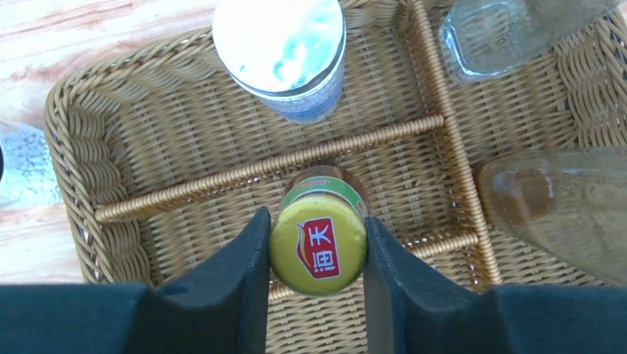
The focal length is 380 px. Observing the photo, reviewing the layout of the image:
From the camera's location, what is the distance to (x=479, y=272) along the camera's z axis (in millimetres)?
276

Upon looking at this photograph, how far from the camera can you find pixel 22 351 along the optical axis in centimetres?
3.1

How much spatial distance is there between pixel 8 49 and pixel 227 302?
39.2cm

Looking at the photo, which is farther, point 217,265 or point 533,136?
point 533,136

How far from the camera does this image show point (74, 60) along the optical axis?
33.6cm

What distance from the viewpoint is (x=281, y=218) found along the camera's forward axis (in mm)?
125

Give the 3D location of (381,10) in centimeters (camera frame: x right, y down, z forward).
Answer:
(5.0, -12.3, 27.7)

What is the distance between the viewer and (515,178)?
22.4 centimetres

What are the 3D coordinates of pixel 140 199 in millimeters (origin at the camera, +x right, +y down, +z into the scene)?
(-119, 15, 268)

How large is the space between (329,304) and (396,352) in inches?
9.82

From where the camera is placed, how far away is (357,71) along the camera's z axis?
31.0cm

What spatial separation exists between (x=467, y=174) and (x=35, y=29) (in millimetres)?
377

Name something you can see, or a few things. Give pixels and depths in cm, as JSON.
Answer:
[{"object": "sauce bottle", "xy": [318, 255], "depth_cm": 12.1}, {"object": "wicker tray", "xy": [160, 128], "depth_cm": 32.2}]

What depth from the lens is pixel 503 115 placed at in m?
0.302

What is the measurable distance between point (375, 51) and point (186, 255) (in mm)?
228

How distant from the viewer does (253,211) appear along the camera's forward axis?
1.047 ft

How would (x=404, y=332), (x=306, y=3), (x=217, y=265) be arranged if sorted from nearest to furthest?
(x=404, y=332) < (x=217, y=265) < (x=306, y=3)

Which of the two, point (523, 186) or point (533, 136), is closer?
point (523, 186)
